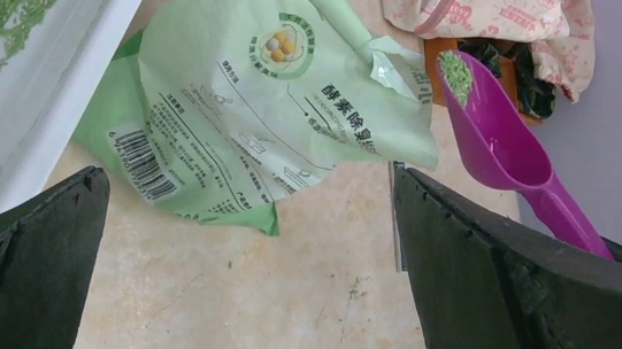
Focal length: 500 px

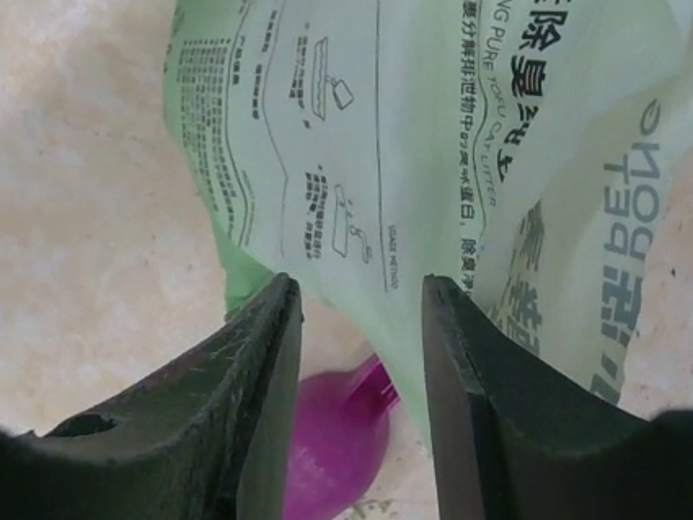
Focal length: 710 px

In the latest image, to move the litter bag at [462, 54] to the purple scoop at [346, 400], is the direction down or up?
Down.
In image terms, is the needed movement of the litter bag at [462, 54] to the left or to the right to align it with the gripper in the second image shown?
Left.
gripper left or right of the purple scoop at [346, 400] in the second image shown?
Right.
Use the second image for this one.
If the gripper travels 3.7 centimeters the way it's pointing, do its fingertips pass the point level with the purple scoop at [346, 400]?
No.
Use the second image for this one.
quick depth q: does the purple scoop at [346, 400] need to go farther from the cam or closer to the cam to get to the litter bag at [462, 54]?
Closer.
